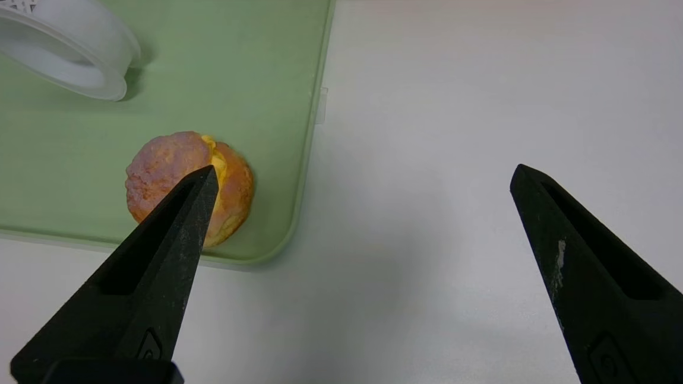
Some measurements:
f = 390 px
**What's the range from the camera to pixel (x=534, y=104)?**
263 mm

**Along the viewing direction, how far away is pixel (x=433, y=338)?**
226 mm

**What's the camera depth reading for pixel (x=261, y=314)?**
244 mm

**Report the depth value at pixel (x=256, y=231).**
260 mm

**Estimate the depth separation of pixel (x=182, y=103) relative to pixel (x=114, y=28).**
44 mm

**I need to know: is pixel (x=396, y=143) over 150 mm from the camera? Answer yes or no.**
Yes

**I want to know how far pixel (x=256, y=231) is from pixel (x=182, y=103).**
126 mm

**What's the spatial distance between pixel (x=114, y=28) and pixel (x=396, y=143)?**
209 mm

